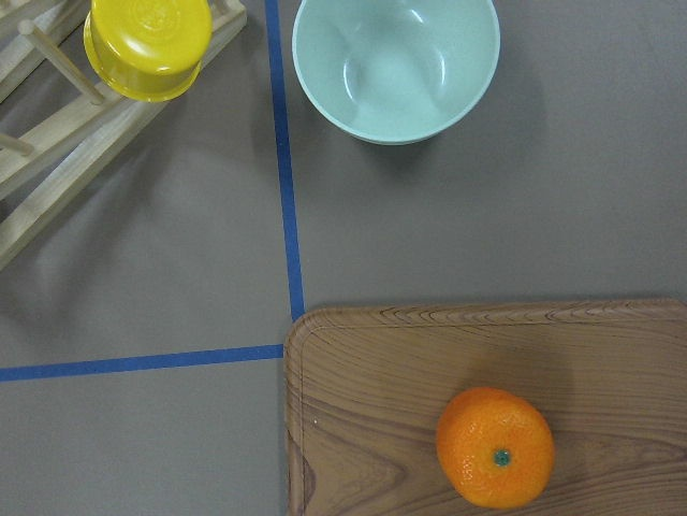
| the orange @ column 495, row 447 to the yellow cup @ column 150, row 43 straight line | 12.1 in |
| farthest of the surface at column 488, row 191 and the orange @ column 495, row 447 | the surface at column 488, row 191 |
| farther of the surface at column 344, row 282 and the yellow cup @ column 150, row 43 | the surface at column 344, row 282 |
